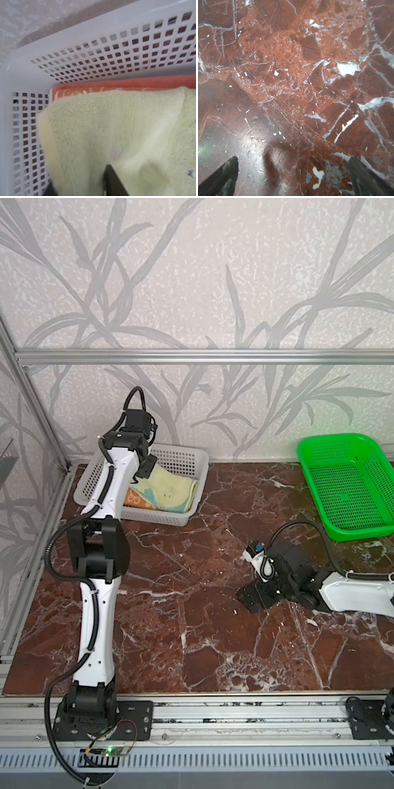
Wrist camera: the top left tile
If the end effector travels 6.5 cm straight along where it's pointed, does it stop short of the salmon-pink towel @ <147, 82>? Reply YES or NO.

YES

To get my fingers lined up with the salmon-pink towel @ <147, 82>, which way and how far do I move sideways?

Right 90 mm

